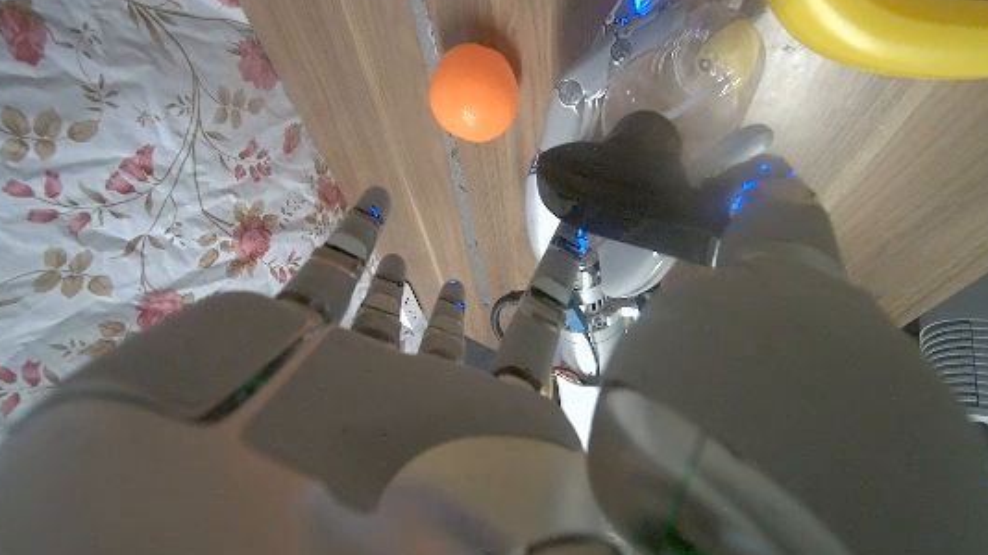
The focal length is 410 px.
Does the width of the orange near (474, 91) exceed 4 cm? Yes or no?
Yes
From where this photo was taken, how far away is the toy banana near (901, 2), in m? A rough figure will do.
0.20 m
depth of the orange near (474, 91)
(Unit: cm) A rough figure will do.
33 cm
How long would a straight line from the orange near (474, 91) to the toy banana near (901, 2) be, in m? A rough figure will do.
0.25 m
